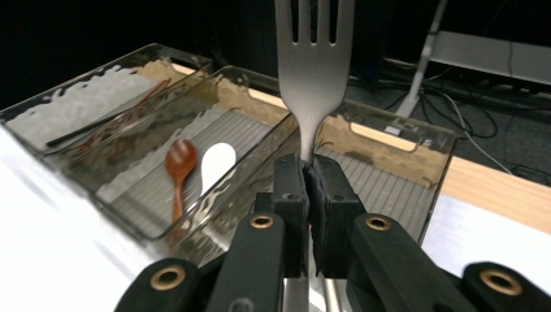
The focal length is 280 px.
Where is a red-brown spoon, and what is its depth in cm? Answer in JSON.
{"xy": [181, 160], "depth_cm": 36.7}
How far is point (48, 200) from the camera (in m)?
0.358
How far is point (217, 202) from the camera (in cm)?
26.8
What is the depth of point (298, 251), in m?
0.076
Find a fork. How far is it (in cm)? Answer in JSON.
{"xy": [312, 61], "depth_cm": 8.2}
